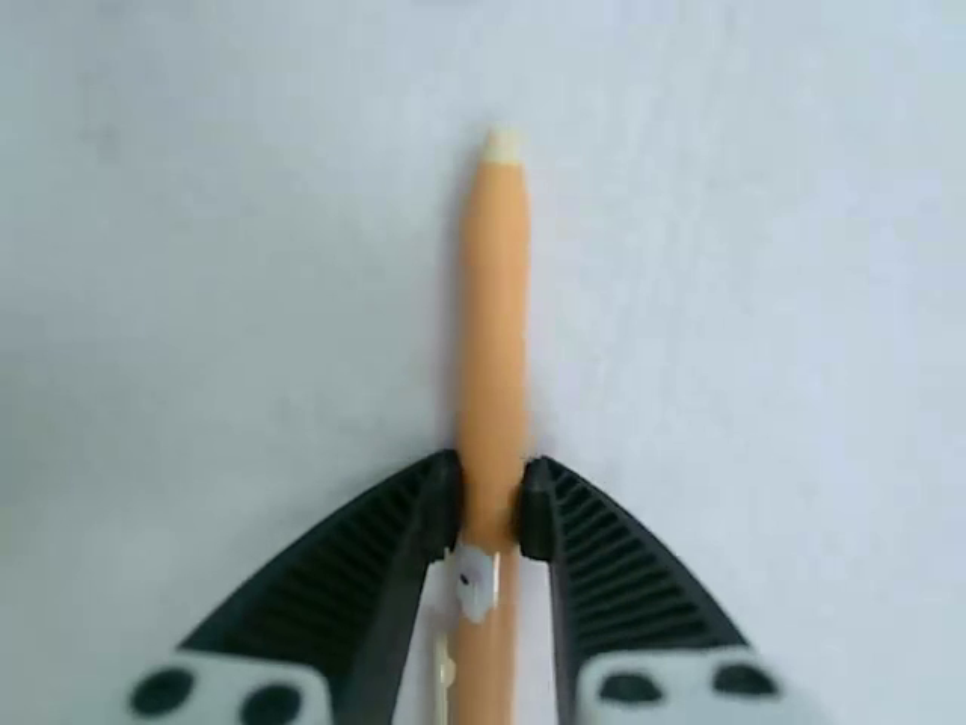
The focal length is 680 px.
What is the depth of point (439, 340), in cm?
12.2
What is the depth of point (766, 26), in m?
0.109
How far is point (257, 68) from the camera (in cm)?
10.7
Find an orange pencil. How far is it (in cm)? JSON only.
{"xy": [491, 429], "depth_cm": 12.2}
